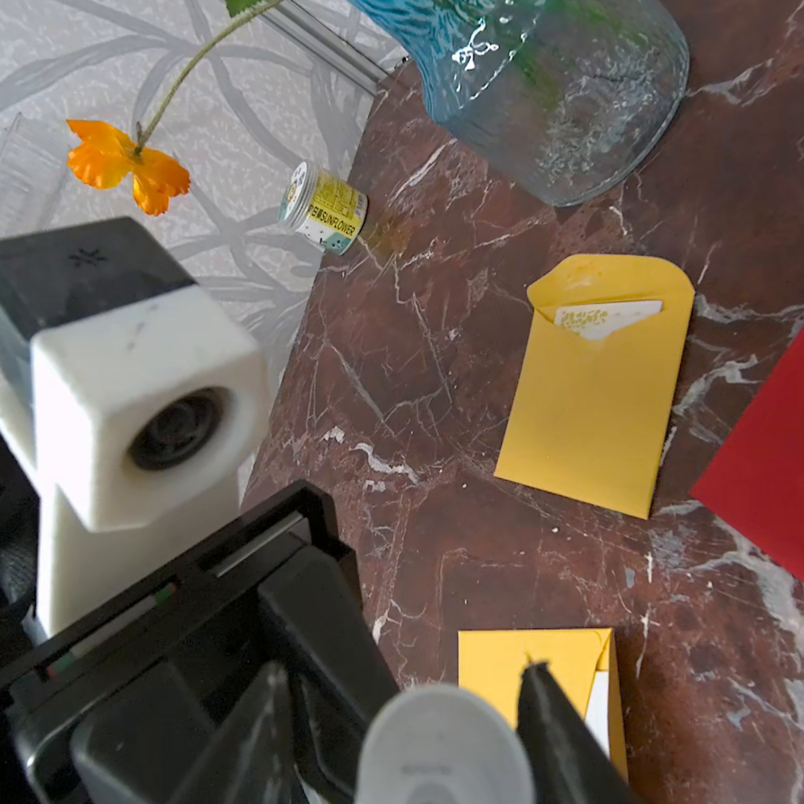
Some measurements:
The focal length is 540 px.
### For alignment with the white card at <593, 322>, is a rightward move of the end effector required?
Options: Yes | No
Yes

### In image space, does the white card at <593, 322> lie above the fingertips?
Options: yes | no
yes

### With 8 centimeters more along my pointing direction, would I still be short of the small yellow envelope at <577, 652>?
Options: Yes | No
Yes

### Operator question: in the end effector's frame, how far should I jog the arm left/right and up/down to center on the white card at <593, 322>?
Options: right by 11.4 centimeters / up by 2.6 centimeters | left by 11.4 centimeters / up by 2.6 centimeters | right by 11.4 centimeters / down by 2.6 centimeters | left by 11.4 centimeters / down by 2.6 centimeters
right by 11.4 centimeters / down by 2.6 centimeters

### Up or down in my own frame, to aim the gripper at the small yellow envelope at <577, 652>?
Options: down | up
down

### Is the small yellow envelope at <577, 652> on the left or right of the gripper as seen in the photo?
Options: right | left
right

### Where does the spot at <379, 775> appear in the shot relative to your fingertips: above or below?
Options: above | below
below

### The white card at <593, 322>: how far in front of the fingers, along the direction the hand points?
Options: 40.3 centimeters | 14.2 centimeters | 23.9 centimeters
23.9 centimeters

